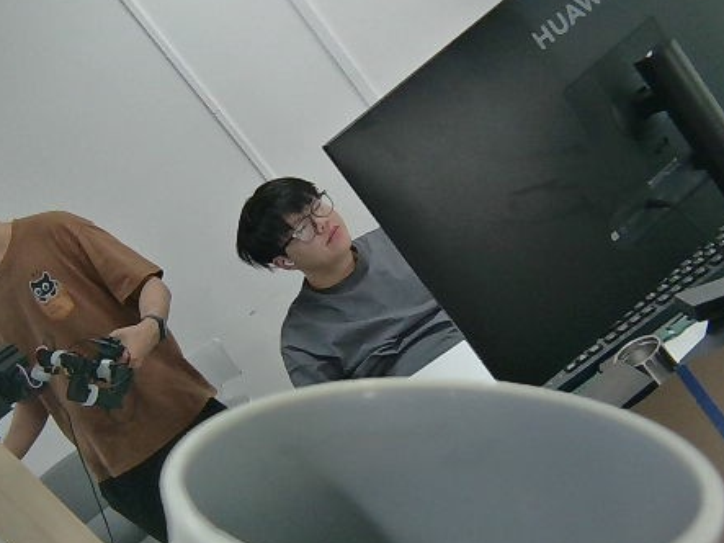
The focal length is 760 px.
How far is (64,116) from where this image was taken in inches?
100.73

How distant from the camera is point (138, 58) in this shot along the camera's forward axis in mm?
2498

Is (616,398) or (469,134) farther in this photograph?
(616,398)

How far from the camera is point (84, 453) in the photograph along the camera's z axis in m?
1.886

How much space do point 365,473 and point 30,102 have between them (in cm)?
271.0

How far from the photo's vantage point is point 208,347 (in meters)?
2.406

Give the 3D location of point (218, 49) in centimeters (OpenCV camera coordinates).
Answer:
(-46.4, -71.3, 248.2)

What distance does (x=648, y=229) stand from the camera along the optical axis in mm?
752

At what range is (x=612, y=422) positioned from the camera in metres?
0.136

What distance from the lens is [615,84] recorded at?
729 mm

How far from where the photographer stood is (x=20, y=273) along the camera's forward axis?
6.254ft

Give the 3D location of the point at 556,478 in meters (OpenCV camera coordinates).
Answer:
(0.037, 0.040, 0.143)

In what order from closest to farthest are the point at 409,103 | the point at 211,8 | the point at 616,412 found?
the point at 616,412
the point at 409,103
the point at 211,8

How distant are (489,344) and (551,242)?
0.372 feet

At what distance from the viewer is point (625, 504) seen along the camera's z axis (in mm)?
133

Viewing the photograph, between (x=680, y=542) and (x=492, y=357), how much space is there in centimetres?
63.3

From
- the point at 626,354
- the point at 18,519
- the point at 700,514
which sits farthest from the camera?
the point at 18,519

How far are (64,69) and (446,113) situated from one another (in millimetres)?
2174

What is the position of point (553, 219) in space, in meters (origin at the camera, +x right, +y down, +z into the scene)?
(0.182, -0.049, 0.724)

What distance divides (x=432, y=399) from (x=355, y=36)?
2.425 m

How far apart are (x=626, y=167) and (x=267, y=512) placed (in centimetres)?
67.4

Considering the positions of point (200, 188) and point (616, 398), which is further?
point (200, 188)
